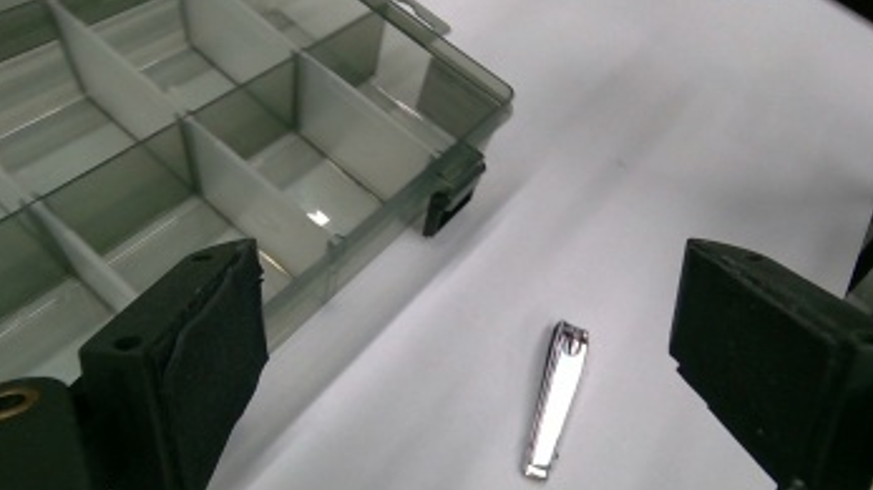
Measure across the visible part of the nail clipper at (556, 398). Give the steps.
True size ~ 5.4 cm
Endpoints: (539, 477), (573, 325)
Size in the image = sqrt((573 - 539)**2 + (477 - 325)**2) = 156 px
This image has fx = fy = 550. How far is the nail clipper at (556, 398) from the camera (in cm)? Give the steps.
Distance = focal length * true size / size in the image = 550 * 5.4 / 156 = 19.0 cm
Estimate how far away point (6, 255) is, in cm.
14.5
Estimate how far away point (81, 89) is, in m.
0.205
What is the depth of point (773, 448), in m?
0.077
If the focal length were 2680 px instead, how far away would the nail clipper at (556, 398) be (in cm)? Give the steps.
Distance = focal length * true size / size in the image = 2680 * 5.4 / 156 = 92.8 cm
